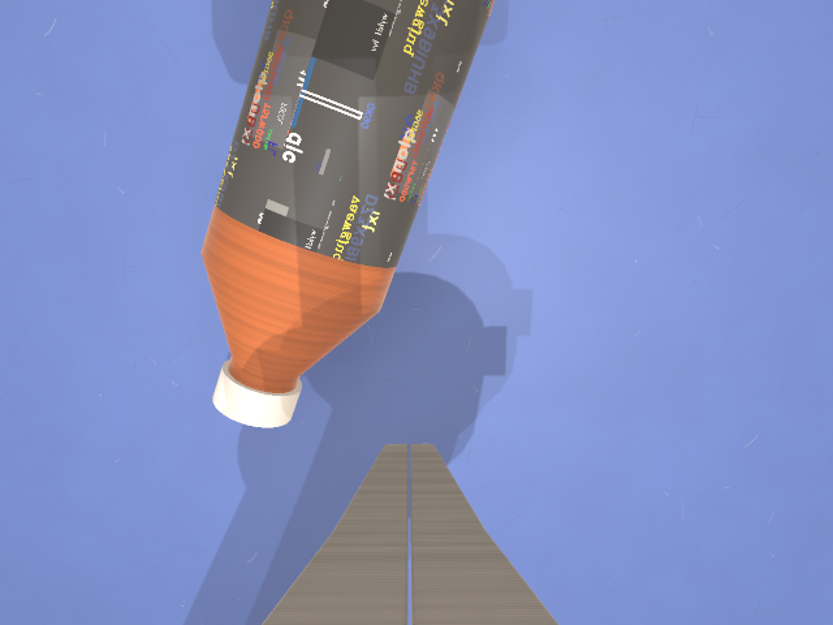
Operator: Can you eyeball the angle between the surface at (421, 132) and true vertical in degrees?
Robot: 40°
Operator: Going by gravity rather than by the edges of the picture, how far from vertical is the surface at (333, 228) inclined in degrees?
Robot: 73°
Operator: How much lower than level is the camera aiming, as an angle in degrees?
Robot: 76°
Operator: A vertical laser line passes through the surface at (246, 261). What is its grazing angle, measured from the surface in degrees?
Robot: 69°
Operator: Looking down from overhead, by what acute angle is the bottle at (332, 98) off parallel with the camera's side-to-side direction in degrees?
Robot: 70°
